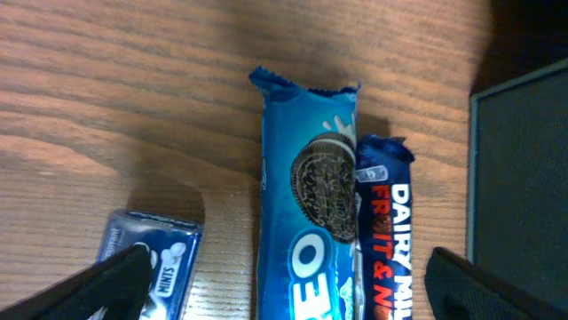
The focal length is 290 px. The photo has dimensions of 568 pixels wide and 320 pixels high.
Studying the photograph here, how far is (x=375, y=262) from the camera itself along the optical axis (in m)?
0.135

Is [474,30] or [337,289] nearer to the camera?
[337,289]

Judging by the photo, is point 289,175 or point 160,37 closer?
point 289,175

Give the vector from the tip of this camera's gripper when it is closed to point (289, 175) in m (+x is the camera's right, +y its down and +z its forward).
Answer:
(0.002, -0.028, 0.020)

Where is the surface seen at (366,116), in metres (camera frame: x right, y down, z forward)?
(0.047, -0.025, 0.167)

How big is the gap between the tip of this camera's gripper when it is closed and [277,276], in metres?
0.025

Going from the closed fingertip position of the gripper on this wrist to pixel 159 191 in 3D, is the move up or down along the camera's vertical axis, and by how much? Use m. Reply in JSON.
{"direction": "up", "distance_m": 0.018}

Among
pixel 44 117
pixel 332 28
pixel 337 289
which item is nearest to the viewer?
pixel 337 289

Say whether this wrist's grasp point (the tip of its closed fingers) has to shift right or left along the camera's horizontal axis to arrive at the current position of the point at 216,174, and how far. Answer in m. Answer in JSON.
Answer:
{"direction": "left", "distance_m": 0.035}

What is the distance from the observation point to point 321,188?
114 mm

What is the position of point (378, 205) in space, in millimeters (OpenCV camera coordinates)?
(44, 22, 136)

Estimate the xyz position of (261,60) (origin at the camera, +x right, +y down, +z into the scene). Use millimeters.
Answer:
(-14, -55, 158)

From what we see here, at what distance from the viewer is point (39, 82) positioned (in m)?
0.137

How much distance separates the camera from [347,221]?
12.0 cm

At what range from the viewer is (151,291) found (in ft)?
0.387

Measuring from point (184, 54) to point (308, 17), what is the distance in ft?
0.238

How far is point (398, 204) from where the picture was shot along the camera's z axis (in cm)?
13.3

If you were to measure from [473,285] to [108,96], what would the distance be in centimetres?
16.6

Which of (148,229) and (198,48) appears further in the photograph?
(198,48)

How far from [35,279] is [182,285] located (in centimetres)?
7.2

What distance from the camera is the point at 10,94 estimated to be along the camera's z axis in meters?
0.135

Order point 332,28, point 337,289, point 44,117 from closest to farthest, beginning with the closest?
point 337,289
point 44,117
point 332,28

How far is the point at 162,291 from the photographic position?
11.9 cm

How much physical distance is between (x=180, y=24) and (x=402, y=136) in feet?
0.452

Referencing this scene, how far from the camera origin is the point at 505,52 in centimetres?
18.8

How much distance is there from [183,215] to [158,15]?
105mm
